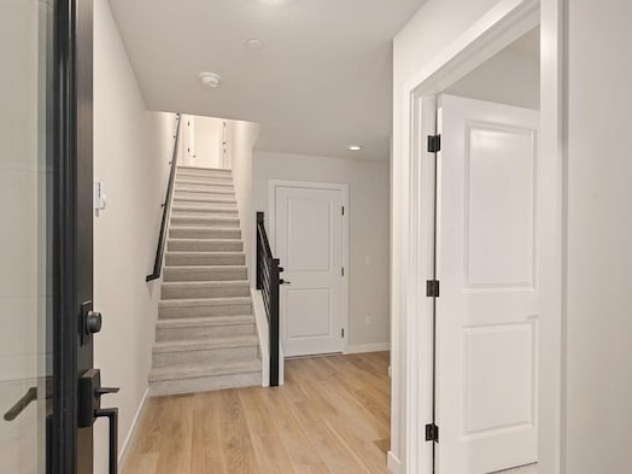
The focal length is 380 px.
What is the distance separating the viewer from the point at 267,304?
4111 millimetres

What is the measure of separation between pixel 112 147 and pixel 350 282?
3.39 metres

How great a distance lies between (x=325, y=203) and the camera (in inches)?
187

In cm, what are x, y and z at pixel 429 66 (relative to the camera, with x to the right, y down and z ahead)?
(52, -78, 169)

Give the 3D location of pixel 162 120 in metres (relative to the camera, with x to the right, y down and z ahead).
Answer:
(-1.69, -1.29, 4.27)

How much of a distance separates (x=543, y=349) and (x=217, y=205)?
560 cm

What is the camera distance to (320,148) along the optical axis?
4338mm

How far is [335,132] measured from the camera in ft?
12.1

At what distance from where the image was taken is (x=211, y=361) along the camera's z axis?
12.3 feet

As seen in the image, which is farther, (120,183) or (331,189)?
(331,189)

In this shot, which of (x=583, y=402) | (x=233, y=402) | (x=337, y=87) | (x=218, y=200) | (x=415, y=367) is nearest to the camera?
(x=583, y=402)

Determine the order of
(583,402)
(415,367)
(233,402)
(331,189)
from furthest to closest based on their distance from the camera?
(331,189)
(233,402)
(415,367)
(583,402)

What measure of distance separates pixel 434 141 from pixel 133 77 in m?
1.96

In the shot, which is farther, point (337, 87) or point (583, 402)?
point (337, 87)

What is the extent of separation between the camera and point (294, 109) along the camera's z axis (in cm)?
310

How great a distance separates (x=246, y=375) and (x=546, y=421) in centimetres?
296

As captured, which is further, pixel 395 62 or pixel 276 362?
pixel 276 362

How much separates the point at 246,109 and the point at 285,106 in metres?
0.33

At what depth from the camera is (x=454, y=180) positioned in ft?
6.26

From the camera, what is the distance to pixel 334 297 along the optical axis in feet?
15.6

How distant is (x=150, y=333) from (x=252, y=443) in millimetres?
1492

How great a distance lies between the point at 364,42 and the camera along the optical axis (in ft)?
6.70

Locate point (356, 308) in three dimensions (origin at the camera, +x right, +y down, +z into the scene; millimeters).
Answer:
(528, 913, 4850)
